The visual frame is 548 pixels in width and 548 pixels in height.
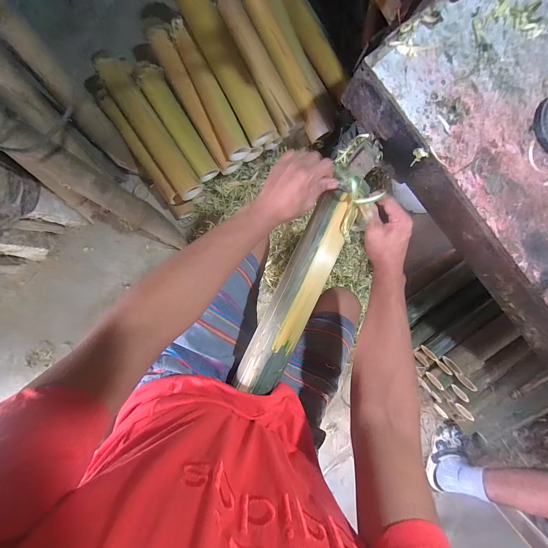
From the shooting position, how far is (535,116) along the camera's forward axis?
435 millimetres

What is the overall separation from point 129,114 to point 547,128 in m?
0.966

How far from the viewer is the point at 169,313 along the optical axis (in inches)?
11.46

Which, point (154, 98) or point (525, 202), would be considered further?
point (154, 98)

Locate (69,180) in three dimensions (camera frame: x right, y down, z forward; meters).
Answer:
(-0.487, -0.223, 0.583)

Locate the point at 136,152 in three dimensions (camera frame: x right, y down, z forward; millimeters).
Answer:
(-441, -391, 784)

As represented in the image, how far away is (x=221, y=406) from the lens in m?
0.368

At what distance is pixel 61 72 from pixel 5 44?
0.127 meters

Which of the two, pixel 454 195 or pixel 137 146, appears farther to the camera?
pixel 137 146

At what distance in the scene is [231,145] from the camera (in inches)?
27.41

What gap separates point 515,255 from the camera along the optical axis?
0.446 metres

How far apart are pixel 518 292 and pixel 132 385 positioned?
693mm

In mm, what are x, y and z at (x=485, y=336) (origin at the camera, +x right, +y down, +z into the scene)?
(695, 206, 803)

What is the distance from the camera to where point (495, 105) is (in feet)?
1.406

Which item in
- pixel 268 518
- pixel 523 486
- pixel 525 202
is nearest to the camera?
pixel 268 518

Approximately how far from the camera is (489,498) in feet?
2.694

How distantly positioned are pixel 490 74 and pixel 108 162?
0.952 m

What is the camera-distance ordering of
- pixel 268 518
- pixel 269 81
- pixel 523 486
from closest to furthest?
pixel 268 518
pixel 269 81
pixel 523 486

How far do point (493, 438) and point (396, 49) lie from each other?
1349mm

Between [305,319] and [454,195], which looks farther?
[454,195]

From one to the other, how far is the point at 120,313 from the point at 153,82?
0.744 metres

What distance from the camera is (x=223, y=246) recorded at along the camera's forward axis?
0.330 m

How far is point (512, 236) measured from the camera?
1.459 ft
